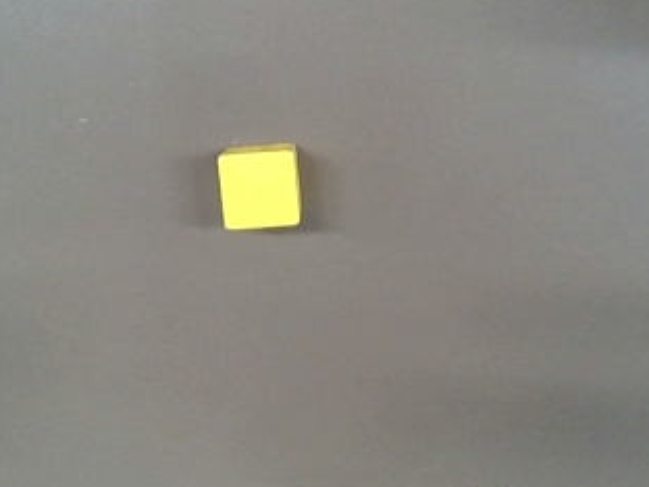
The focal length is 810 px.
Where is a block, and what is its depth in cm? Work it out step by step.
Position in the image: (258, 190)
Endpoints: (219, 187), (302, 187)
Span in pixels = 302 - 219 = 83 px
True span ≈ 5.4 cm
Distance = focal length * true span / span in pixels = 810 * 5.4 / 83 = 52.7 cm
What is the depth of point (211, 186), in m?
0.576
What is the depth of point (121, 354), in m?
0.604
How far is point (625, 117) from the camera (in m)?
0.552
